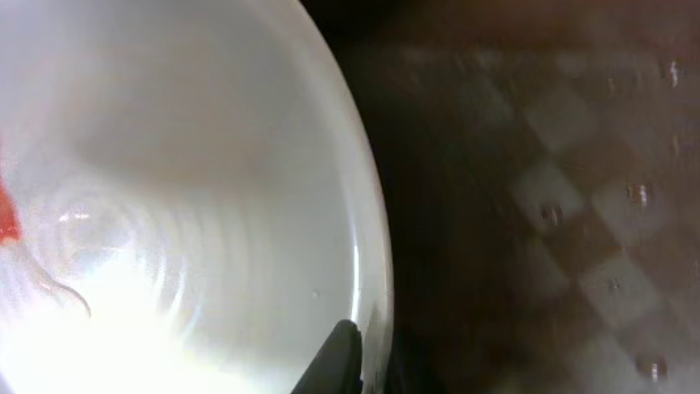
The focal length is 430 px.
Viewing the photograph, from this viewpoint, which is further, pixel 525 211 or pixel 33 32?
pixel 33 32

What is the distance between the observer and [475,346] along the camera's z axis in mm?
103

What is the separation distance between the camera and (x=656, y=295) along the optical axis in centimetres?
8.9

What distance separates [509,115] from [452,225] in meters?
0.030

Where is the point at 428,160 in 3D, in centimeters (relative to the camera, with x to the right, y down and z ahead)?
(2.0, -0.9, 10.8)

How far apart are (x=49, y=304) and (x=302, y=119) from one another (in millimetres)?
105

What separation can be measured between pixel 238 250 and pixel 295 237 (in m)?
0.018

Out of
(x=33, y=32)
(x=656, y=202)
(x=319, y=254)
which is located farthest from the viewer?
(x=33, y=32)

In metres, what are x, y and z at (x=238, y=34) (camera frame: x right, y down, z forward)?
(-0.029, -0.043, 0.113)

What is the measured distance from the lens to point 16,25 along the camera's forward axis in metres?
0.133

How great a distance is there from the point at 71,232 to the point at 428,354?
4.50 inches

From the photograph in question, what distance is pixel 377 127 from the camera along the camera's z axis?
0.113m

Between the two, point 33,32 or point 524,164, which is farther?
point 33,32

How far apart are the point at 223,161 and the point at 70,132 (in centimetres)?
5.4

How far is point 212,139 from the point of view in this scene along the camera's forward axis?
0.389 feet

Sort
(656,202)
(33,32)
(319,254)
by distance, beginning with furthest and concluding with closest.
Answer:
(33,32) → (319,254) → (656,202)

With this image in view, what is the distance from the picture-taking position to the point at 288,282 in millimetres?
114

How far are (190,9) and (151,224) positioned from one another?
6.2 cm

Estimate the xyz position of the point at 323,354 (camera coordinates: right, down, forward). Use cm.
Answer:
(-0.4, 2.8, 7.6)

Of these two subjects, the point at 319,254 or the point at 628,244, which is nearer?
the point at 628,244

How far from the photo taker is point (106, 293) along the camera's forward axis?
0.134m

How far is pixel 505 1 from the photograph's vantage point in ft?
0.316

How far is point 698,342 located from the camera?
86mm
